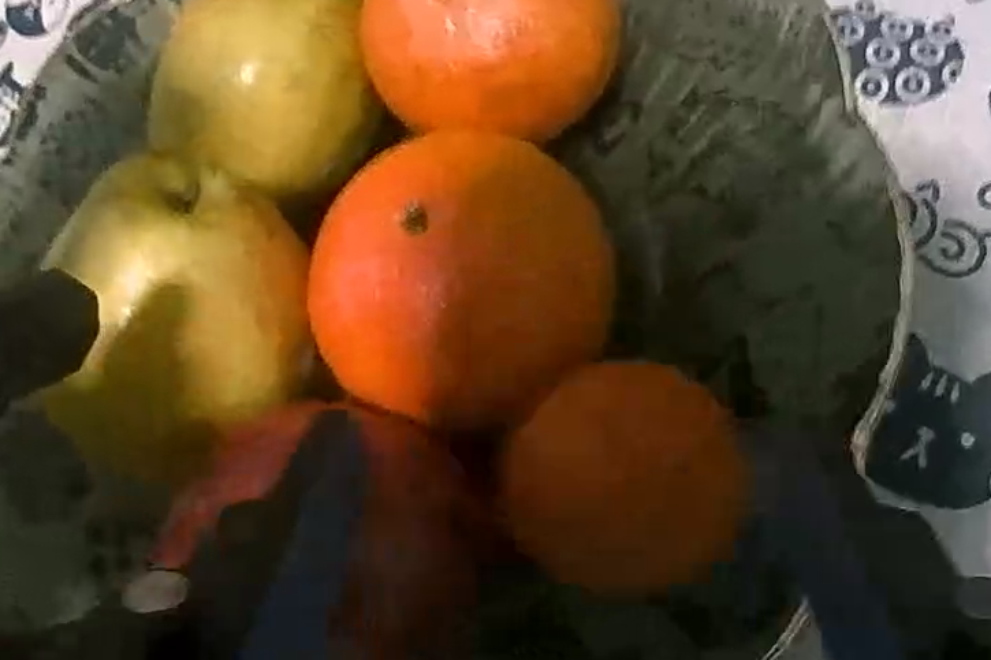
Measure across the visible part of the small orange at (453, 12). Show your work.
Physical size ≈ 6.0 cm
Opposite edges: (360, 5), (621, 27)
Size in pixels = √((621 - 360)² + (27 - 5)²) = 262 px
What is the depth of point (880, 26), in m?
0.204
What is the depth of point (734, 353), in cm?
18.3
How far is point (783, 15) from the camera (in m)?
0.173
